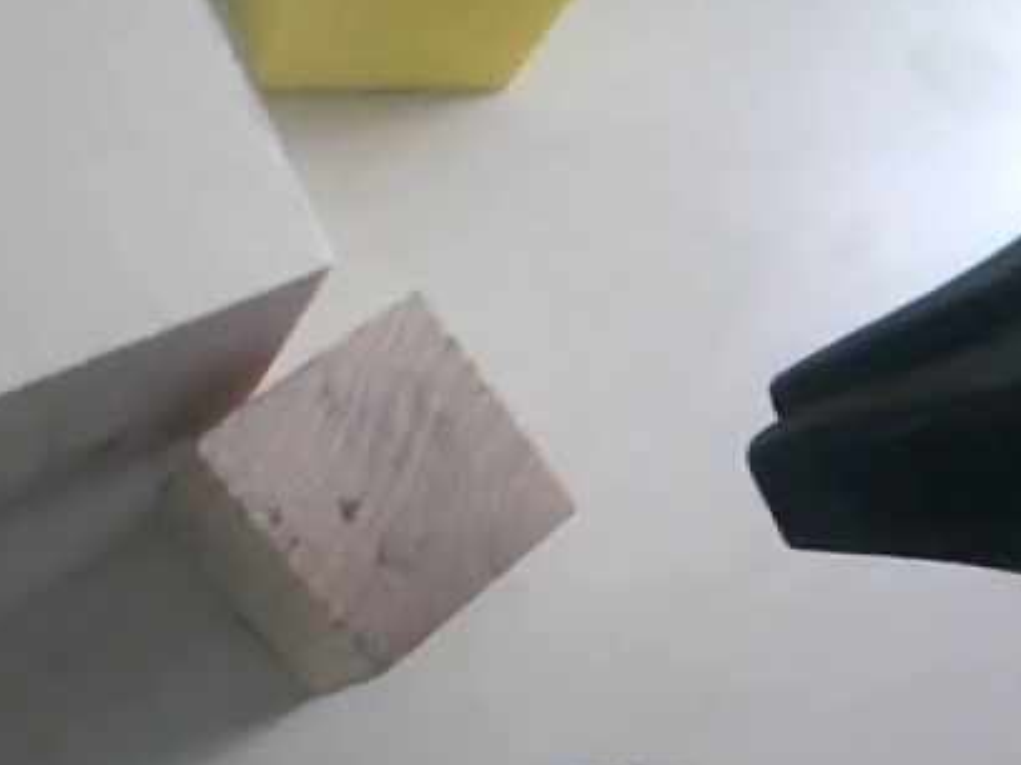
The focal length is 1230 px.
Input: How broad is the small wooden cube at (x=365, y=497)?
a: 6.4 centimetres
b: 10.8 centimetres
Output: a
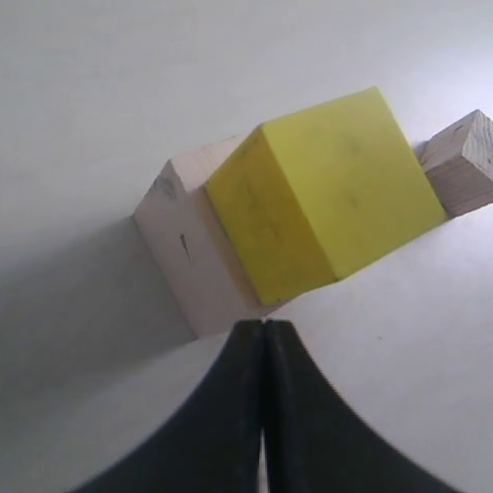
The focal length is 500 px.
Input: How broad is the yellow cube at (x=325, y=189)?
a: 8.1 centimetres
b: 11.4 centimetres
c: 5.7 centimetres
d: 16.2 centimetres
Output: a
